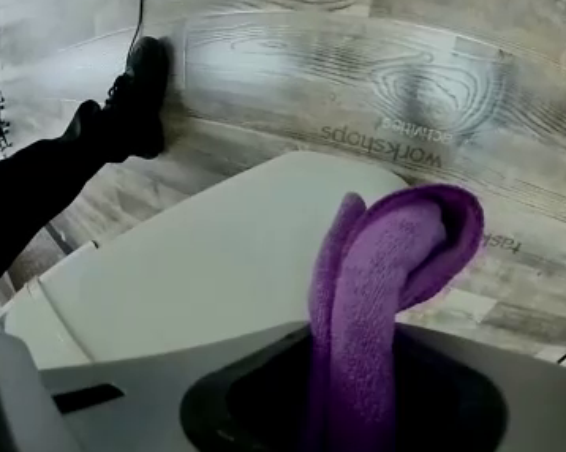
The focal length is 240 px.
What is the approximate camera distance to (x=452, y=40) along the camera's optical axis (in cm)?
19.3

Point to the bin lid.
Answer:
(192,258)

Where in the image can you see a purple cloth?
[380,271]

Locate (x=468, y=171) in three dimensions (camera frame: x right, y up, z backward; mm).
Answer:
(257, 75, -262)

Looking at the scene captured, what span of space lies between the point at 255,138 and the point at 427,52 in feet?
1.023

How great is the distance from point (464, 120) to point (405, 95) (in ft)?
0.286

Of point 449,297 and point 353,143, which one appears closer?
point 353,143

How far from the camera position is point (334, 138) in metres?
0.347

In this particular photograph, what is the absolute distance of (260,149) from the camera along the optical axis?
1.412 ft

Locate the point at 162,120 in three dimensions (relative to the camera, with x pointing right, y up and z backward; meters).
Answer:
(-0.298, 0.241, -0.538)

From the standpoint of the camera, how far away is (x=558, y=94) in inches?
5.66

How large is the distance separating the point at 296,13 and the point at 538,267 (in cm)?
58.4

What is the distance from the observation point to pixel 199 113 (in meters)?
0.464

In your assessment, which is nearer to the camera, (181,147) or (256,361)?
(256,361)

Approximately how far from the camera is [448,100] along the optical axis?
0.766ft

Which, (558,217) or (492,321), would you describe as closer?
(558,217)

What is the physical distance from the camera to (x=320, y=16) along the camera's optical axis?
0.263 m

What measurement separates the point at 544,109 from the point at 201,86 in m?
0.572

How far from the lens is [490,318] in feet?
1.195
